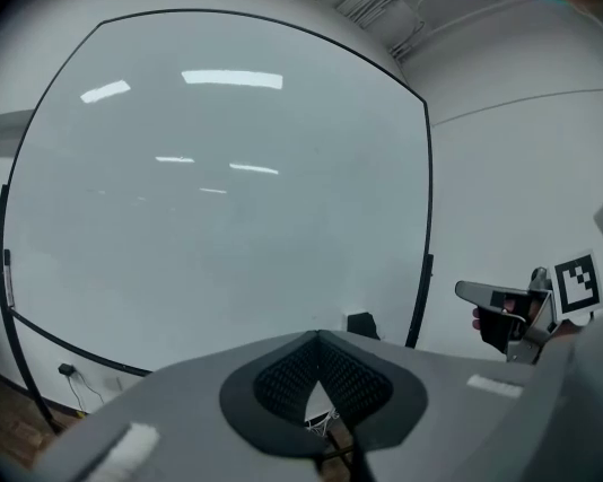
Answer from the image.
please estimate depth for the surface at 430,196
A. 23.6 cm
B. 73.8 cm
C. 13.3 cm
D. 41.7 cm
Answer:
D
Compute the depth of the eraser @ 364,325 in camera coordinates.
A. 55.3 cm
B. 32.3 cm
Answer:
B
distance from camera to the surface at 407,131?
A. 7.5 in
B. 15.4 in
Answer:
B
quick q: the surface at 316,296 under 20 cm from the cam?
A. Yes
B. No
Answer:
B
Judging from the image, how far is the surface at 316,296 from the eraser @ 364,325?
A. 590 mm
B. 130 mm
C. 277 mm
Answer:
B
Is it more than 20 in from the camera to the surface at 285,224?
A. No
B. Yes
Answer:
A
